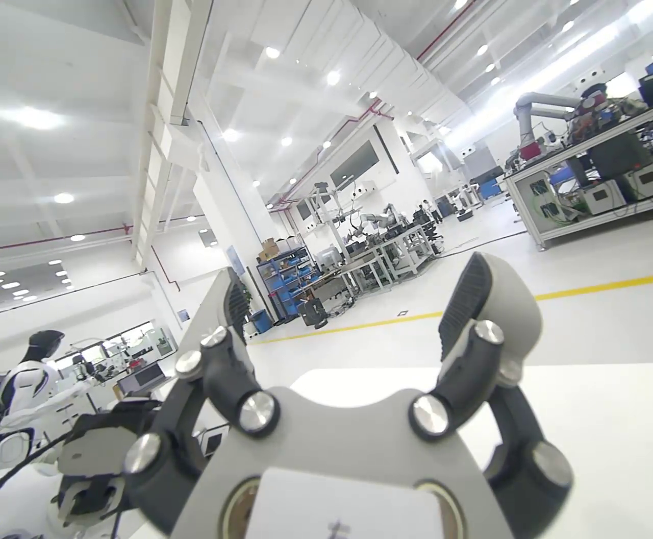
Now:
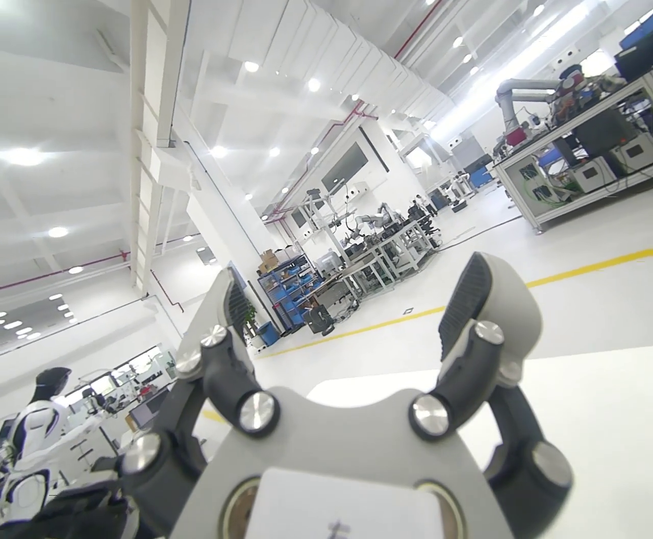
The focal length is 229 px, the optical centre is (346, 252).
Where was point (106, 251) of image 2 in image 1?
[109, 223]
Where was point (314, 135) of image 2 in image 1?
[328, 128]
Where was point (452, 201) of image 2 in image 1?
[458, 210]
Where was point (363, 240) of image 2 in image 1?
[365, 238]
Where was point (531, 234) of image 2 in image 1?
[534, 250]
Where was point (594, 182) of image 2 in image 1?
[603, 205]
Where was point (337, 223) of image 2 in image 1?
[342, 219]
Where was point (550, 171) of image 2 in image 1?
[560, 190]
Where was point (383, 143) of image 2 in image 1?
[396, 144]
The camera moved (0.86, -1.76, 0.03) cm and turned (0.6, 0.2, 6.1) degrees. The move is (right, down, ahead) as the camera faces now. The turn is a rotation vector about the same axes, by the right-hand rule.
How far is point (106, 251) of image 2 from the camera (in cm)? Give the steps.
In image 1: (109, 223)
Lens distortion: small
Corrected for the turn = (109, 223) rotated by (-0.6, -0.2, -6.1) degrees = (106, 251)
Shift in x = 106 − 106 = 0 px, too small to triangulate
Depth by eye ≈ 599.2 cm
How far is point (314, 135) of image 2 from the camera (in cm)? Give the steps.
In image 1: (328, 128)
Lens distortion: small
Corrected for the turn = (328, 128) rotated by (-0.6, -0.2, -6.1) degrees = (314, 134)
Shift in y = 134 − 135 = -1 px, too small to triangulate
Depth by eye ≈ 630.7 cm
